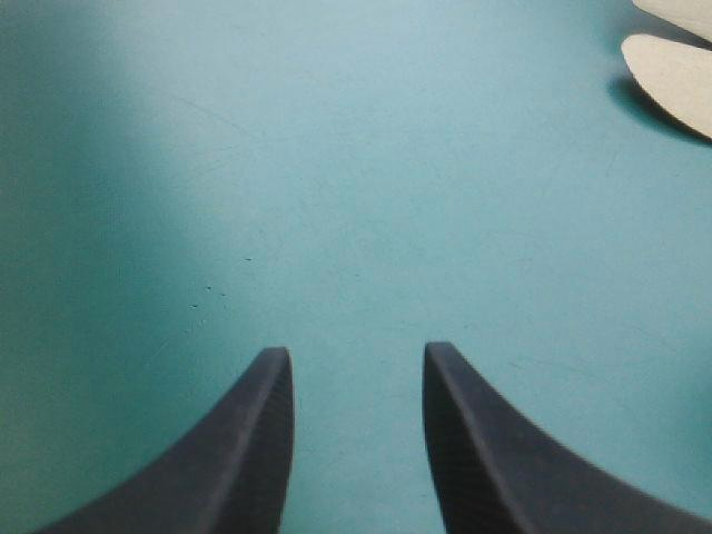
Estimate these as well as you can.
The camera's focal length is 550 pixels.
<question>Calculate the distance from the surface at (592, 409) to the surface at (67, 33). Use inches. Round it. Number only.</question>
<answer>20</answer>
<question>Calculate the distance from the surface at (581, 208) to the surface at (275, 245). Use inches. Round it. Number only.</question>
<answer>8</answer>
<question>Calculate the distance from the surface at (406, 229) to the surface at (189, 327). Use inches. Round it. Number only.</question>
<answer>6</answer>
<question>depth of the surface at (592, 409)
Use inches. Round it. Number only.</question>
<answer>11</answer>
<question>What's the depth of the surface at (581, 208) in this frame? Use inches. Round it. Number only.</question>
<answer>14</answer>
